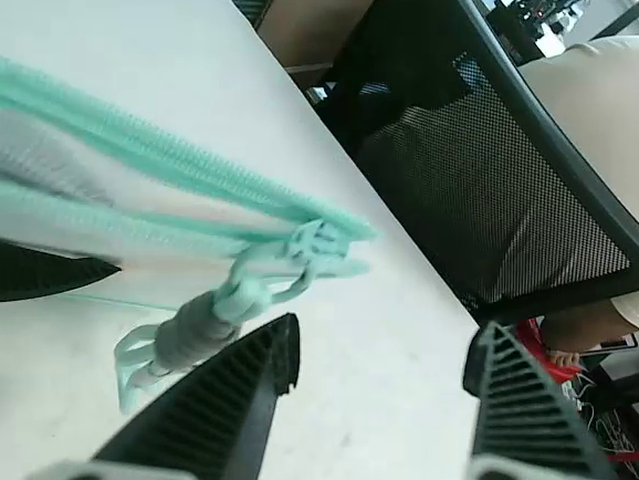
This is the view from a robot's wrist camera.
need distance pixel [18, 436] to pixel [502, 149]
a: 0.08 m
b: 0.15 m
c: 0.28 m
d: 0.54 m
Answer:
d
Give me the depth of pixel [572, 211].
a: 2.17 m
b: 1.11 m
c: 0.29 m
d: 0.57 m
Answer:
d
Taking depth into account, what's the distance between pixel [399, 378] and pixel [431, 86]?
a: 0.38 m
b: 0.57 m
Answer:
a
I need to know which of pixel [502, 149] and pixel [348, 455] is farther from the camera.
a: pixel [502, 149]
b: pixel [348, 455]
Answer:
a
